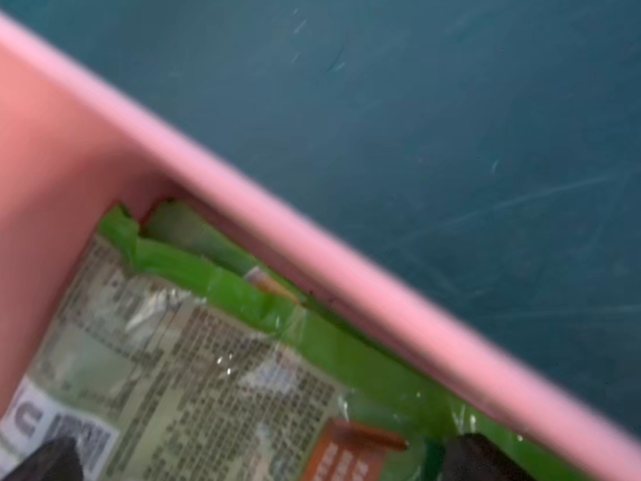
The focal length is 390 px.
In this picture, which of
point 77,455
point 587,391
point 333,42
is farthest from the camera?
point 333,42

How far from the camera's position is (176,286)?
0.325 feet

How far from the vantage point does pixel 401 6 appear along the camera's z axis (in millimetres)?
133

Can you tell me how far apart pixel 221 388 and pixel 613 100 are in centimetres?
12.5

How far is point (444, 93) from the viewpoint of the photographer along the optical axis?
127 mm

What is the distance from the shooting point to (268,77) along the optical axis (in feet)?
0.45

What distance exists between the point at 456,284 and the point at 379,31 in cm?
7.8

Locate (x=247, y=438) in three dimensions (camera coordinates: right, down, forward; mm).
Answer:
(-19, 46, 96)

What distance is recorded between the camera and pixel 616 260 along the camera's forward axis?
114 millimetres

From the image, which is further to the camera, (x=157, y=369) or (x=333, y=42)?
(x=333, y=42)

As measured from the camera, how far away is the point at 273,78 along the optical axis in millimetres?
136

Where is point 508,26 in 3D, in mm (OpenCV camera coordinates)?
(53, -58, 127)

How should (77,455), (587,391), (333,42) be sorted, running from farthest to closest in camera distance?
(333,42)
(587,391)
(77,455)

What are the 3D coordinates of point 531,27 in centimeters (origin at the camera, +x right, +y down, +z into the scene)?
(5.8, -5.7, 12.6)

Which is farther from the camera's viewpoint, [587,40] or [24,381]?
[587,40]

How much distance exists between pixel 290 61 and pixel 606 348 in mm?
118

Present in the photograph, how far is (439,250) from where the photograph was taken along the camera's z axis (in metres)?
0.12

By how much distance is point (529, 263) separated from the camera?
0.12 metres

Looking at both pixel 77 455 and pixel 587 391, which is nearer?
pixel 77 455

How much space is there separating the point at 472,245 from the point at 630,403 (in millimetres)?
49

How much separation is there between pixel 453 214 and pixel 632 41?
0.200ft

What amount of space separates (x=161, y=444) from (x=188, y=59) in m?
0.12

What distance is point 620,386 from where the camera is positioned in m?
0.11
